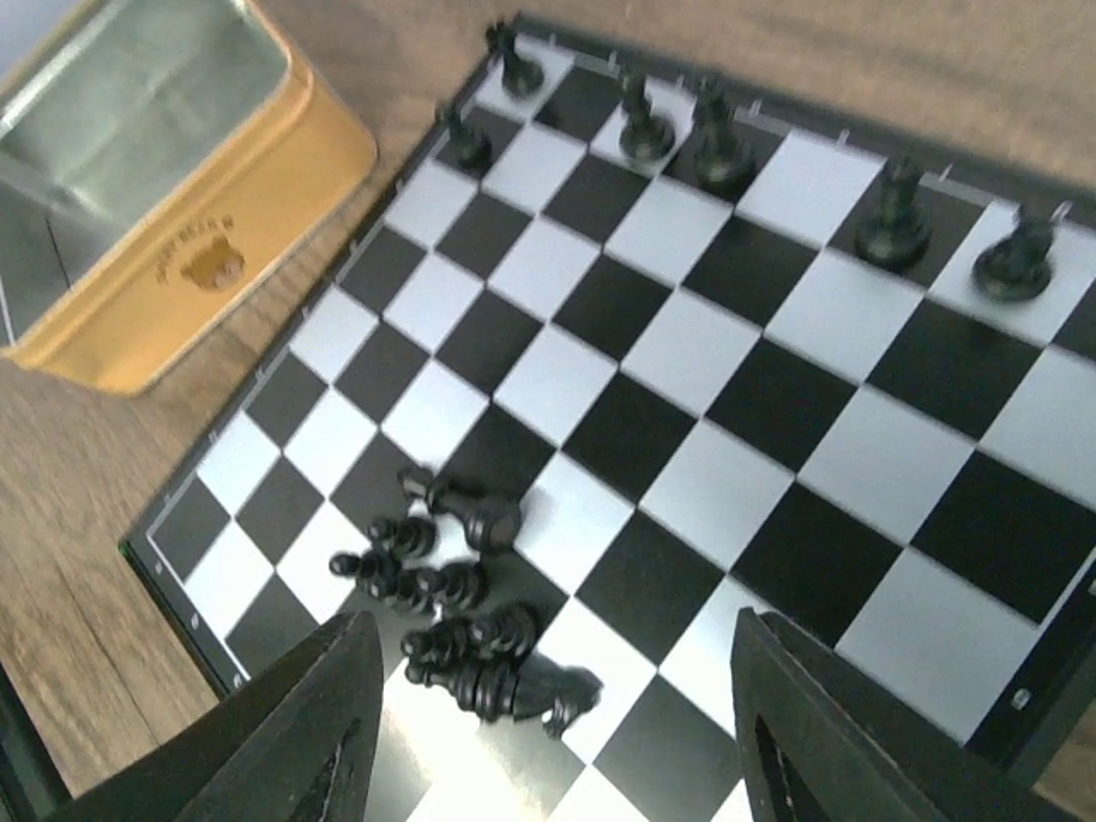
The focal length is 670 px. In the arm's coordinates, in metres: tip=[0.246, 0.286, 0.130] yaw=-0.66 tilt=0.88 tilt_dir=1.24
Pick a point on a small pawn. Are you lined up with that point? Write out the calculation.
Small pawn: pixel (470, 144)
Going straight down, the gripper lands at: (686, 665)
Offset right in the image ≈ -0.070 m
Offset up in the image ≈ 0.191 m
Image right, in the arm's axes = (cos(yaw), sin(yaw)) = (cos(-0.66), sin(-0.66)) = (0.790, -0.613)
Image up, in the arm's axes = (-sin(yaw), cos(yaw)) = (0.613, 0.790)
Move = offset right × image right + offset up × image up = -0.070 × (0.790, -0.613) + 0.191 × (0.613, 0.790) = (0.062, 0.194) m
New position = tip + move = (0.246, 0.286) + (0.062, 0.194) = (0.308, 0.480) m
Distance to move = √(0.062² + 0.194²) = 0.204 m
Lined up (within 0.02 m)? 0.204 ≥ 0.02, so no
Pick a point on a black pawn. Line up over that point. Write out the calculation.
Black pawn: pixel (893, 235)
Going straight down, the gripper lands at: (686, 665)
Offset right in the image ≈ 0.067 m
Offset up in the image ≈ 0.111 m
Image right, in the arm's axes = (cos(yaw), sin(yaw)) = (cos(-0.66), sin(-0.66)) = (0.790, -0.613)
Image up, in the arm's axes = (-sin(yaw), cos(yaw)) = (0.613, 0.790)
Move = offset right × image right + offset up × image up = 0.067 × (0.790, -0.613) + 0.111 × (0.613, 0.790) = (0.121, 0.047) m
New position = tip + move = (0.246, 0.286) + (0.121, 0.047) = (0.367, 0.333) m
Distance to move = √(0.121² + 0.047²) = 0.130 m
Lined up to begin with (within 0.02 m)? 0.130 ≥ 0.02, so no
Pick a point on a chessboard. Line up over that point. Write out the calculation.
Chessboard: pixel (732, 415)
Going straight down, the gripper lands at: (686, 665)
Offset right in the image ≈ 0.018 m
Offset up in the image ≈ 0.068 m
Image right, in the arm's axes = (cos(yaw), sin(yaw)) = (cos(-0.66), sin(-0.66)) = (0.790, -0.613)
Image up, in the arm's axes = (-sin(yaw), cos(yaw)) = (0.613, 0.790)
Move = offset right × image right + offset up × image up = 0.018 × (0.790, -0.613) + 0.068 × (0.613, 0.790) = (0.056, 0.043) m
New position = tip + move = (0.246, 0.286) + (0.056, 0.043) = (0.302, 0.329) m
Distance to move = √(0.056² + 0.043²) = 0.071 m
Lined up to begin with (within 0.02 m)? 0.071 ≥ 0.02, so no
